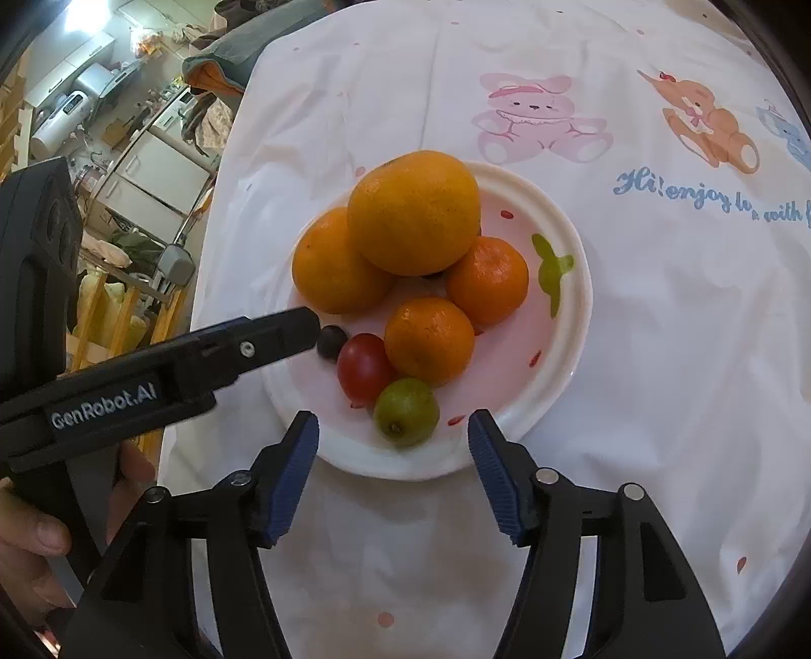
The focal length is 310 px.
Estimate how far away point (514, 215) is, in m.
0.161
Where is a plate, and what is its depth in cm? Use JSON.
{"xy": [525, 360], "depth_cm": 13.9}
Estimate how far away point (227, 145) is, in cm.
31.1
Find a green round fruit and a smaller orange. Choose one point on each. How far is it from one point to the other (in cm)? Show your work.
Green round fruit: pixel (406, 408), depth ≈ 13.3 cm
Smaller orange: pixel (488, 282), depth ≈ 13.5 cm
Gap across the image ≈ 6.7 cm
Depth gap = 13.5 − 13.3 = 0.2 cm
Straight-line distance = √(gap across the image² + depth gap²) = √(6.7² + 0.2²) = 6.7 cm
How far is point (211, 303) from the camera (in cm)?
24.0
